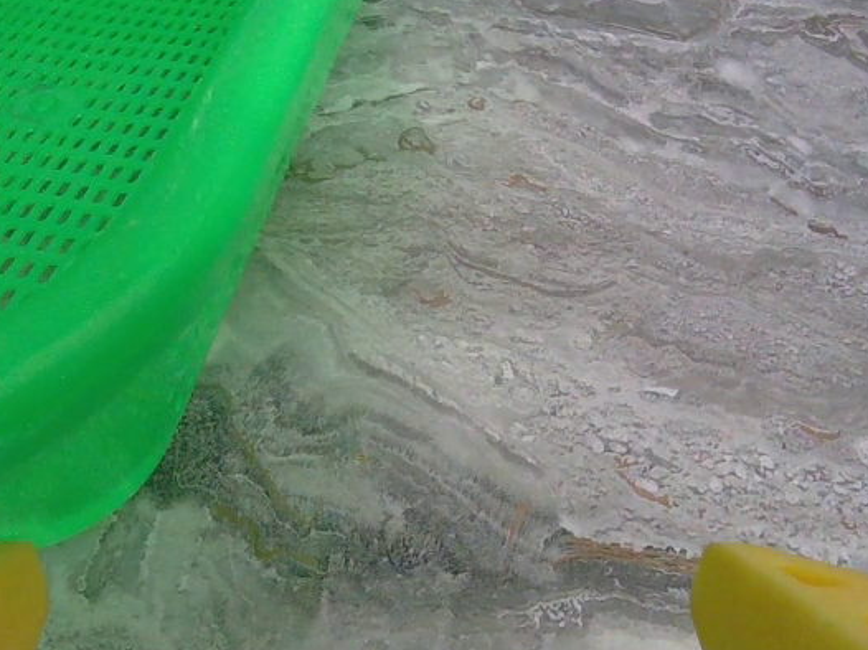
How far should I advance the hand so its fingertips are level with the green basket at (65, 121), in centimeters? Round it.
17 centimeters

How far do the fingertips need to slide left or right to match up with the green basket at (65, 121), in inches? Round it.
4 inches to the left

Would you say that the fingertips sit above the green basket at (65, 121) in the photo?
no

